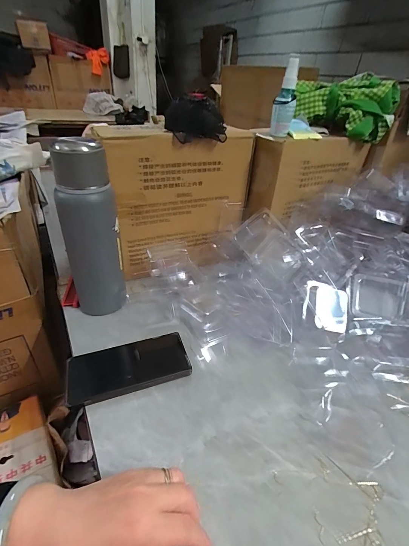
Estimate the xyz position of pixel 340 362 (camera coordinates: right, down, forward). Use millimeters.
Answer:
(217, 143, 445)

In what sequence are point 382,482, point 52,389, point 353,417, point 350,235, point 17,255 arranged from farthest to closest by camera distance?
point 52,389
point 350,235
point 17,255
point 353,417
point 382,482

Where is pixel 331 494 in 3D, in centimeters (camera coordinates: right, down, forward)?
(13.4, 23.4, 29.5)

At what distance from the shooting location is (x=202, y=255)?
1.997 feet

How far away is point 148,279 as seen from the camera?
1.902 ft

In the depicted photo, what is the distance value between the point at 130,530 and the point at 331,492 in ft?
0.70

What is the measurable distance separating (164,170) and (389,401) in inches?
19.47

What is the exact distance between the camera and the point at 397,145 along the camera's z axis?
0.62 metres

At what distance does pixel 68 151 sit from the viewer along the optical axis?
33.9 centimetres

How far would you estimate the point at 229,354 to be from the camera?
435mm

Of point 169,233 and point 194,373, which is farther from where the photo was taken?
point 169,233

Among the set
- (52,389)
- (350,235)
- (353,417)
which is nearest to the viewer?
(353,417)

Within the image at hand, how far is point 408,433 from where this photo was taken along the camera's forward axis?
0.36 metres

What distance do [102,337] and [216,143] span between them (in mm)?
377

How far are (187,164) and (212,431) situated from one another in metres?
0.42

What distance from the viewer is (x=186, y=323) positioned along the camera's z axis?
47.8 cm

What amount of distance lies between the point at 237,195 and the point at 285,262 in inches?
6.64

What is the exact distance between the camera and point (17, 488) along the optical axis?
0.23 metres

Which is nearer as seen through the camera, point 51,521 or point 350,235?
point 51,521

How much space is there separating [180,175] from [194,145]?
0.06m

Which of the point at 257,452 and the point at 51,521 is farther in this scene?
the point at 257,452

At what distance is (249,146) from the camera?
1.710 ft

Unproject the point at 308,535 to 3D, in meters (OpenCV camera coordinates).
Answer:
(0.100, 0.252, 0.267)
